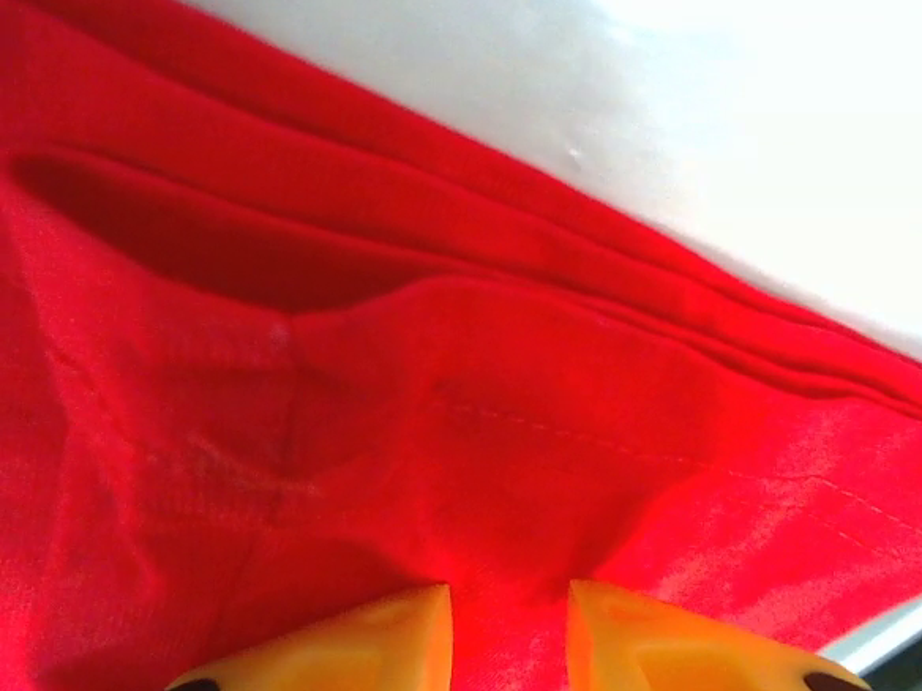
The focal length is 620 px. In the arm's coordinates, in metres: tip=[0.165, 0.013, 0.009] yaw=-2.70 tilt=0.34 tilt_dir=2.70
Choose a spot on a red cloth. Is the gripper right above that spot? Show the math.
Red cloth: at (332, 360)
Spot straight below the gripper: (507, 611)
Error right in the image ≈ -0.017 m
Error up in the image ≈ 0.049 m
Image right, in the arm's axes = (cos(yaw), sin(yaw)) = (cos(-2.70), sin(-2.70)) = (-0.904, -0.427)
Image up, in the arm's axes = (-sin(yaw), cos(yaw)) = (0.427, -0.904)
Move = error right · image right + error up · image up = -0.017 · (-0.904, -0.427) + 0.049 · (0.427, -0.904) = (0.036, -0.037) m
Target = tip + move = (0.165, 0.013) + (0.036, -0.037) = (0.201, -0.024) m
Distance to move = √(0.036² + (-0.037)²) = 0.052 m
Lined up (within 0.02 m)? 0.052 ≥ 0.02, so no
